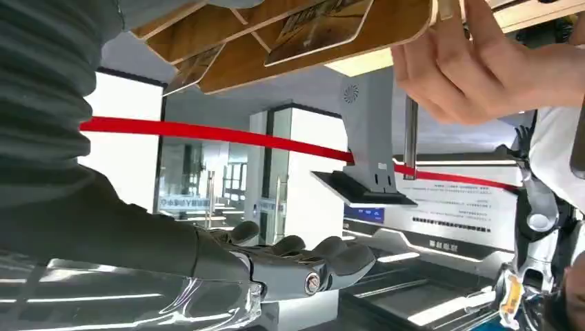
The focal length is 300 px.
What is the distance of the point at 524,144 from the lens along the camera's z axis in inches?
60.79

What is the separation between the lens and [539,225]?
1.419 meters

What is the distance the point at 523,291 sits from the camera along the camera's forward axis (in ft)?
5.382

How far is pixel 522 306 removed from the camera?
170.5 cm

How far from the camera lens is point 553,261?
1.533 metres

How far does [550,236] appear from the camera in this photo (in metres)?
1.416

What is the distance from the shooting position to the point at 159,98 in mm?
3134

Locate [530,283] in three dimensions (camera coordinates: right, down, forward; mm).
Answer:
(1179, 576, 1466)

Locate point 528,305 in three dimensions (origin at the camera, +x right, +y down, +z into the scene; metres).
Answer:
(1.351, 0.791, 1.692)

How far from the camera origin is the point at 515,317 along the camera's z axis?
1.721 m

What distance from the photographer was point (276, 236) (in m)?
3.874
